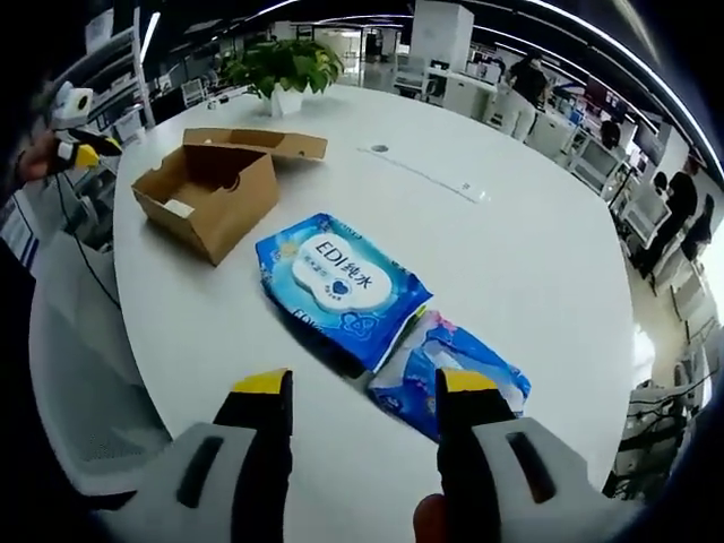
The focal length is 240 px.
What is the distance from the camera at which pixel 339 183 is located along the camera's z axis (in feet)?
1.318

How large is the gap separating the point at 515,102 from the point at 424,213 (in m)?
2.395

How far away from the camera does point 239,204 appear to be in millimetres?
282

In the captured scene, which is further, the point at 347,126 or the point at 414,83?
the point at 414,83

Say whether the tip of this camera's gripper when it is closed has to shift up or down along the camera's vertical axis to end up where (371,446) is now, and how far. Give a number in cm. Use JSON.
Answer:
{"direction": "down", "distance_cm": 10.9}

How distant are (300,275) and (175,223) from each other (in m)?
0.214

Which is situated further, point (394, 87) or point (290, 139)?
point (394, 87)

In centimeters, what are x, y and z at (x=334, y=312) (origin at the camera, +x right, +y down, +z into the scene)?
(-2.6, 4.0, 21.2)

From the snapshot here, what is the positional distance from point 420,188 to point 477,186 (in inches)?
5.34

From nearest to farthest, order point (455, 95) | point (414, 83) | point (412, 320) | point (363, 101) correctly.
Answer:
point (412, 320) < point (363, 101) < point (455, 95) < point (414, 83)

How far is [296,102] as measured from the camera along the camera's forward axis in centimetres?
65.7

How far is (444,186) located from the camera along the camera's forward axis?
16.37 inches

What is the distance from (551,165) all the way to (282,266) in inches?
35.66

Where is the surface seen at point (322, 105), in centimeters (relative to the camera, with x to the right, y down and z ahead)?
(-14.7, -59.9, 72.6)

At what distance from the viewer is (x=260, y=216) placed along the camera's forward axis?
336 mm

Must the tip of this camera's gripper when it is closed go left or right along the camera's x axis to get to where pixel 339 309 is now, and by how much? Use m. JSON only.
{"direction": "left", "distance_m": 0.032}

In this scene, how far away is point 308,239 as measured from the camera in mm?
267

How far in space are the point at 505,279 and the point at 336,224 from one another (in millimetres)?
240

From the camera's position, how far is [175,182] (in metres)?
0.383

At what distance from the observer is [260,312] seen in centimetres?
25.3

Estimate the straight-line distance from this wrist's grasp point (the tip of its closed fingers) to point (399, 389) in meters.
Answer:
0.074

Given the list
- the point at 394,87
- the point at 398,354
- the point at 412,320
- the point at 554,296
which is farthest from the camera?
the point at 394,87

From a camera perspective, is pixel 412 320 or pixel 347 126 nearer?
pixel 412 320

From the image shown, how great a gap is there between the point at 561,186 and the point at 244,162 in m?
0.817

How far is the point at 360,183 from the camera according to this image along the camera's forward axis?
0.404m

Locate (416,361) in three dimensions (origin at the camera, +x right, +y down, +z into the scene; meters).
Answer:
(0.043, 0.075, 0.179)

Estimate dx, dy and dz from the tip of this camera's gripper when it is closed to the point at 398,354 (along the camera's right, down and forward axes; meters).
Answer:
(0.019, 0.018, 0.064)
